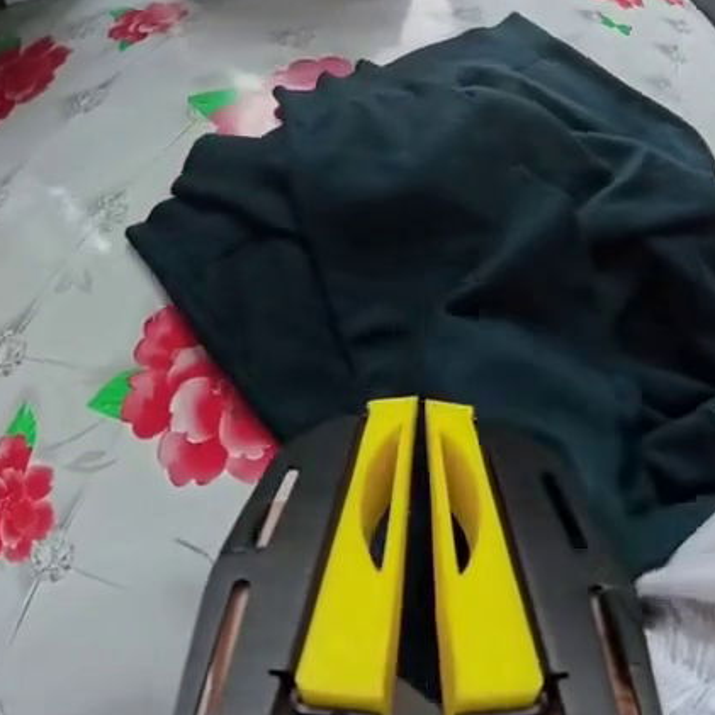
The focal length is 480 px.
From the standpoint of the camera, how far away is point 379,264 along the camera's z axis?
0.31 m

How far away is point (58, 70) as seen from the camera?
1.298ft

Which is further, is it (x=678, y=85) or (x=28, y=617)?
(x=678, y=85)

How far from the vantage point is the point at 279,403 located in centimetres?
28.4

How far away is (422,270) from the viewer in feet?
1.01

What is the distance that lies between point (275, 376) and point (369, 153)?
0.18 meters

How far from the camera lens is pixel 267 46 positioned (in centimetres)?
40.8

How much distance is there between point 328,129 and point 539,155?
0.523 ft

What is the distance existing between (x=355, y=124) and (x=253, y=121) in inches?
3.41

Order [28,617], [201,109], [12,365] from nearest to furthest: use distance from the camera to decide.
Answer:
[28,617]
[12,365]
[201,109]

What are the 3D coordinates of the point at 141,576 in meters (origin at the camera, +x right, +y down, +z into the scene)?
(-0.130, 0.123, 0.249)

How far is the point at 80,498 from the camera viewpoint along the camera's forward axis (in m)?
0.27

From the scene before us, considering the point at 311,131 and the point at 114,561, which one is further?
the point at 311,131

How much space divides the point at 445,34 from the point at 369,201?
266mm

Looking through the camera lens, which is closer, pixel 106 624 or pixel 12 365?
pixel 106 624

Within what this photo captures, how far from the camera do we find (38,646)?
0.743 feet

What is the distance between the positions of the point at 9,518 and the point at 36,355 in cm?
10.9

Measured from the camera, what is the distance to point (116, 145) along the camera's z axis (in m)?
0.36

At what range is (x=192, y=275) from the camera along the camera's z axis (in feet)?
0.98

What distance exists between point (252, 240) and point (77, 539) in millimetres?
218

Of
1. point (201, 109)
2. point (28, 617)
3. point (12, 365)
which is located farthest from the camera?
point (201, 109)

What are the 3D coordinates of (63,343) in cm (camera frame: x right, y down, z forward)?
(-20.2, -1.3, 30.0)

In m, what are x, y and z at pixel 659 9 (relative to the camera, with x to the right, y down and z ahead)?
(0.441, -0.562, 0.539)
